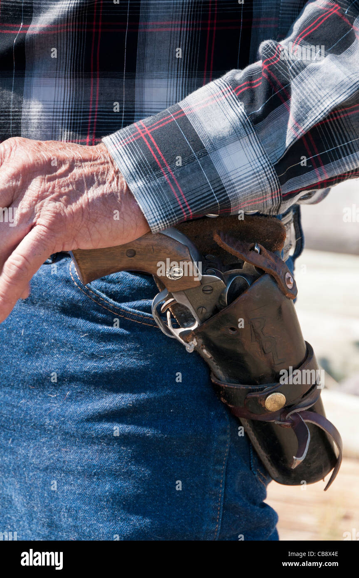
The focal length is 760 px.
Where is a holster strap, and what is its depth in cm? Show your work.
Position in the image: (285, 415)
Edge pixels: (212, 373), (342, 444)
Size in pixels = √((342 - 212)² + (444 - 373)²) = 148 px
Actual size ≈ 13.3 cm
Depth = focal length × actual size / size in pixels = 760 × 13.3 / 148 = 68.3 cm
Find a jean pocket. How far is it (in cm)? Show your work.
Position in the image: (121, 293)
Edge pixels: (71, 276), (151, 303)
Size in pixels = √((151 - 71)² + (303 - 276)²) = 84 px
Actual size ≈ 7.4 cm
Depth = focal length × actual size / size in pixels = 760 × 7.4 / 84 = 67.0 cm
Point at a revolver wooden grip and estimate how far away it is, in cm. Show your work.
Position in the image: (139, 260)
Edge pixels: (73, 259), (192, 262)
Size in pixels = √((192 - 73)² + (262 - 259)²) = 119 px
Actual size ≈ 10.0 cm
Depth = focal length × actual size / size in pixels = 760 × 10.0 / 119 = 63.9 cm
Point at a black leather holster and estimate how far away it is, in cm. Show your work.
Position in the image: (266, 369)
Edge pixels: (224, 235), (305, 482)
Size in pixels = √((305 - 224)² + (482 - 235)²) = 260 px
Actual size ≈ 23.3 cm
Depth = focal length × actual size / size in pixels = 760 × 23.3 / 260 = 68.1 cm
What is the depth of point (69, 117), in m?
0.68
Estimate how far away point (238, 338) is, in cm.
67.4
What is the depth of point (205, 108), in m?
0.63
